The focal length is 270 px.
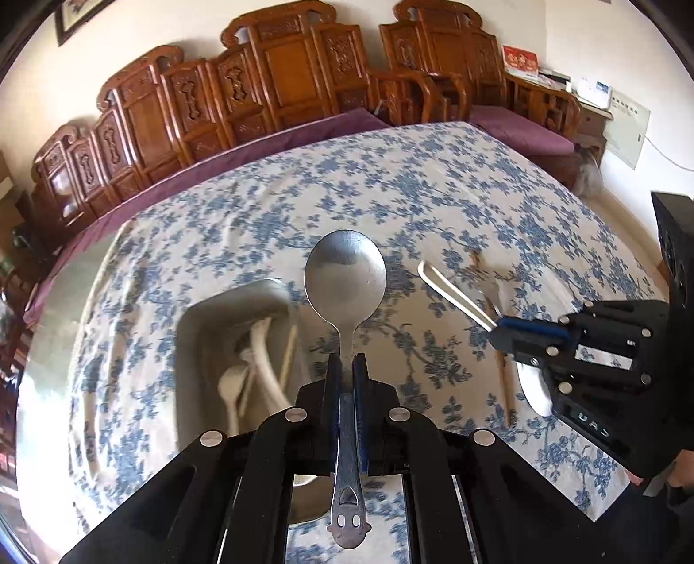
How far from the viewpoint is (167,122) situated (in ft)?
2.928

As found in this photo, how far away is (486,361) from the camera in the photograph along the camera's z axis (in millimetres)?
221

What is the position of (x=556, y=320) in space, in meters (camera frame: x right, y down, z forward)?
(0.230, 0.040, 0.231)

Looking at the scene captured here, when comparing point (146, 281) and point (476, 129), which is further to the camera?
point (476, 129)

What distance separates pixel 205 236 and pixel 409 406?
397 millimetres

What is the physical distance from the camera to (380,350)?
24.6 cm

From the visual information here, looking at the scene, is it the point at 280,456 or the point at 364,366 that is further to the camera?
the point at 364,366

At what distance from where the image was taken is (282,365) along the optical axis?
0.246 metres

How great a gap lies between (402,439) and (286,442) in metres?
0.034

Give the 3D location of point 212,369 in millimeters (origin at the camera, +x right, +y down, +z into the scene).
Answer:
(-141, 91, 250)

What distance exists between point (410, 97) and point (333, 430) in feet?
3.148

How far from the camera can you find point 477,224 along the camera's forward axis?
1.114ft

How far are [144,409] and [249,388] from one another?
151mm

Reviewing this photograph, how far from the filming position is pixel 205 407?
0.709 feet

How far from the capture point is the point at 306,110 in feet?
3.415

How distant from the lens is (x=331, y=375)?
0.102 m

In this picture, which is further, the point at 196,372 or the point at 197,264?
the point at 197,264

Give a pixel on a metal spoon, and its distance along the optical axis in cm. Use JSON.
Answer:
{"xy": [345, 276], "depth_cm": 14.7}
